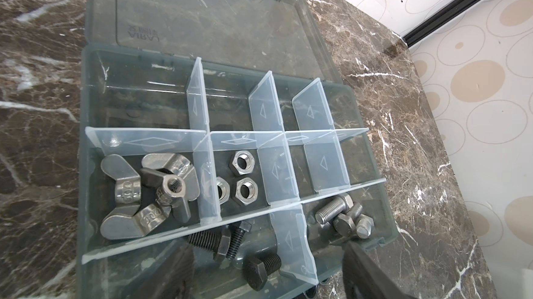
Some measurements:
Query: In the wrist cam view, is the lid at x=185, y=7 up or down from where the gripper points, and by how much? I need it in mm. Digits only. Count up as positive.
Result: 112
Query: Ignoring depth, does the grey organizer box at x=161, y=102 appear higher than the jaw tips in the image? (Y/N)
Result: Y
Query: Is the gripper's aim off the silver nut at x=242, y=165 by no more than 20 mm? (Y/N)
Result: N
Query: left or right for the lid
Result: left
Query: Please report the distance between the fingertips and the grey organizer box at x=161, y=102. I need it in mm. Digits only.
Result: 172
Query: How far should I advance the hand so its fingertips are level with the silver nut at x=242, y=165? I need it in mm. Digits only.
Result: 126
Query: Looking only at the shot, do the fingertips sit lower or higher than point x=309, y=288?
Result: higher
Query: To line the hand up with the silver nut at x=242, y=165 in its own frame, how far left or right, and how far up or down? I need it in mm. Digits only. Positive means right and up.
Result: -25, -35
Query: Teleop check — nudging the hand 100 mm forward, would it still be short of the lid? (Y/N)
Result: Y
